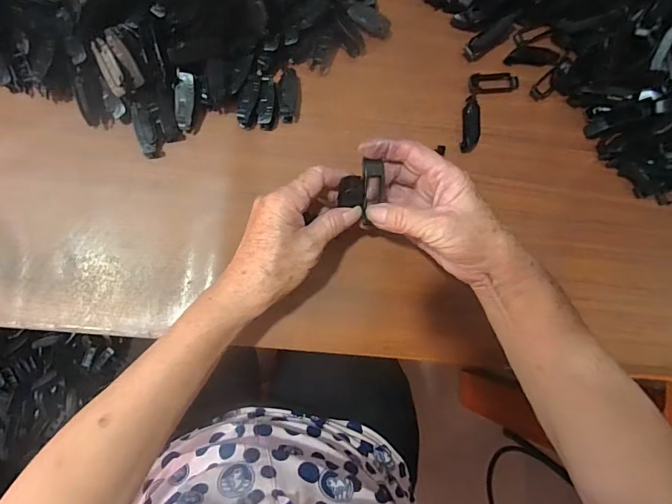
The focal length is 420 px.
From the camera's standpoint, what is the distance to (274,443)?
1.296 feet

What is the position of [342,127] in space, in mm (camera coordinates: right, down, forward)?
(5, -128, 430)

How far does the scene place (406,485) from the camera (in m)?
0.486

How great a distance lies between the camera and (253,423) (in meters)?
0.412

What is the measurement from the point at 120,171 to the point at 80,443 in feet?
0.757

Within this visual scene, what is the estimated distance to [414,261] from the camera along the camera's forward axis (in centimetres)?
43.9

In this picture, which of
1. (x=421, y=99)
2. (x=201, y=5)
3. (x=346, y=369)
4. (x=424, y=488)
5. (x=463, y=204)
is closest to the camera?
(x=463, y=204)

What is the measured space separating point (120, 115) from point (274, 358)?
1.222ft

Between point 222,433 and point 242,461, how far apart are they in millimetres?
63

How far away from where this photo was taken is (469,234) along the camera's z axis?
308 mm

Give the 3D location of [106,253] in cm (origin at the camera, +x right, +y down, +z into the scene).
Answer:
(-20.7, 0.1, 35.1)

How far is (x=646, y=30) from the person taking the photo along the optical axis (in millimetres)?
415

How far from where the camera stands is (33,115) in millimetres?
353

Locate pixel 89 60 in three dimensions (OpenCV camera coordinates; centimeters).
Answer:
(-21.4, -16.6, 33.6)

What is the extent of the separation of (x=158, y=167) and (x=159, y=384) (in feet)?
0.663

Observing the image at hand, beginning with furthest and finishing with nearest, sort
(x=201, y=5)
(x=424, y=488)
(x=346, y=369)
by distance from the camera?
(x=424, y=488), (x=346, y=369), (x=201, y=5)

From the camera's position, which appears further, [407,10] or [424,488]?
[424,488]

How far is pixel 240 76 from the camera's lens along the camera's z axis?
384mm

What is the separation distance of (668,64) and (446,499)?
0.951 m

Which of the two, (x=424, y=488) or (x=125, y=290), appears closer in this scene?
(x=125, y=290)

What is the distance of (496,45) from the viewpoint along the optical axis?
465 mm

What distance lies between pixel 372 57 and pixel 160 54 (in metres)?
0.215

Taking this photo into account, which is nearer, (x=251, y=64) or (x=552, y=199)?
(x=251, y=64)
